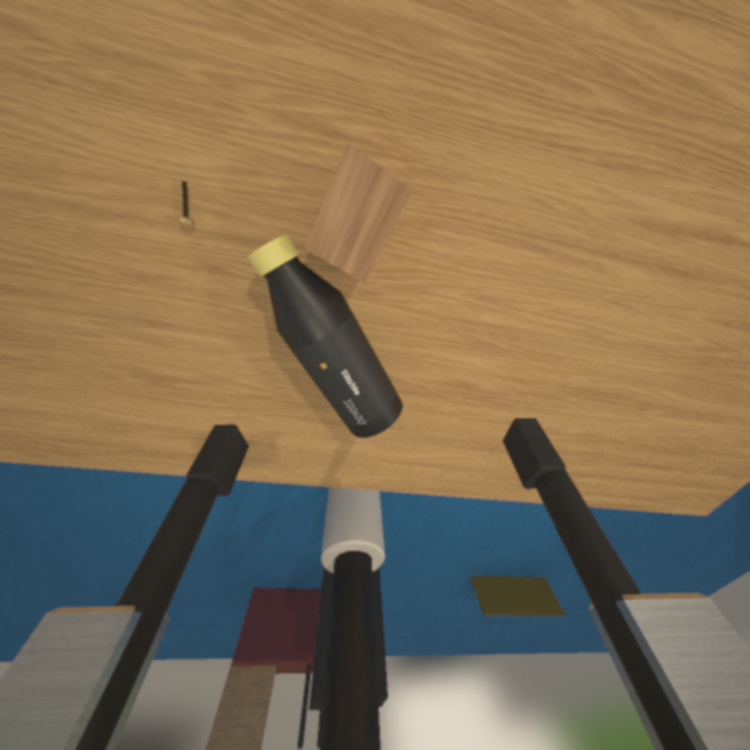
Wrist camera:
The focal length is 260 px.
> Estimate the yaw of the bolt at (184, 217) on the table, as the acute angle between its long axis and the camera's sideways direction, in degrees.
74
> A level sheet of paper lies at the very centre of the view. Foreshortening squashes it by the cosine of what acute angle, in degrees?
28
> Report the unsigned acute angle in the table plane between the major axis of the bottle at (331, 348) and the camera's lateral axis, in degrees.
63
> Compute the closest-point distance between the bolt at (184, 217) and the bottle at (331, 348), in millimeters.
49
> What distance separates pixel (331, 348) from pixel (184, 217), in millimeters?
133
